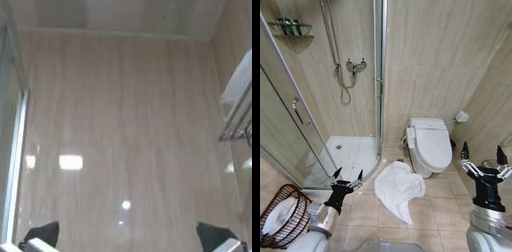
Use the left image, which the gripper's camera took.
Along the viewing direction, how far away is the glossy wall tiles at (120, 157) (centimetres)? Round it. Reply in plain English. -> The distance between the lens and the glossy wall tiles at (120, 157) is 154 centimetres.
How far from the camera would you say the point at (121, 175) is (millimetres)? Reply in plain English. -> The distance from the camera to the point at (121, 175) is 1495 millimetres.
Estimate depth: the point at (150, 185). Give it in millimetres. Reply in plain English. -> Relative to the camera, the point at (150, 185) sits at a depth of 1499 millimetres.
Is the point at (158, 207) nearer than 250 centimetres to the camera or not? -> yes
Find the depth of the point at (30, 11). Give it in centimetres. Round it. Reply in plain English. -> The camera sees the point at (30, 11) at a depth of 169 centimetres.
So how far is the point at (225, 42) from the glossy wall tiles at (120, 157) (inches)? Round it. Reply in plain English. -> The point at (225, 42) and the glossy wall tiles at (120, 157) are 33 inches apart.
